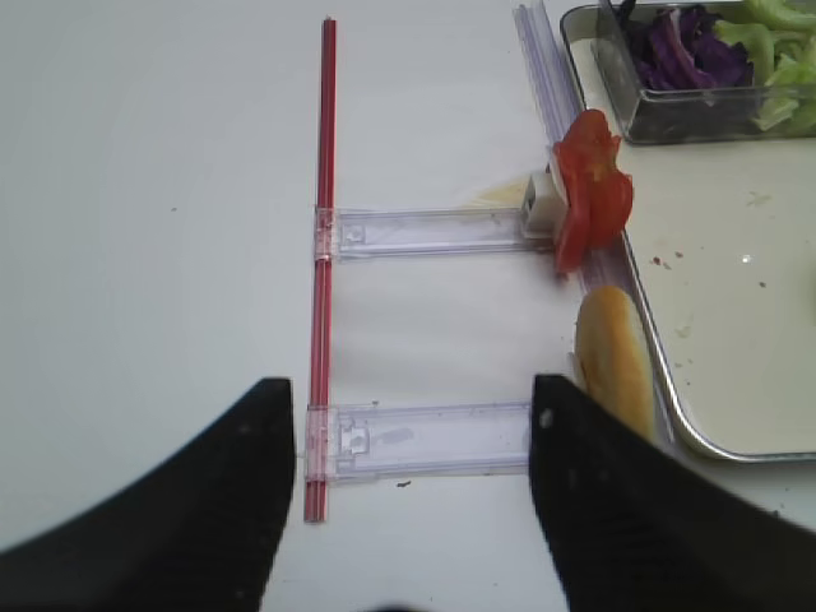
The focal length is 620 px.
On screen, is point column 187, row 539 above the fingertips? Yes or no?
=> no
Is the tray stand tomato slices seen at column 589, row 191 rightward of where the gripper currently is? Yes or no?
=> yes
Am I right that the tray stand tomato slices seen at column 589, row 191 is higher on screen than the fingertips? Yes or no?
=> yes
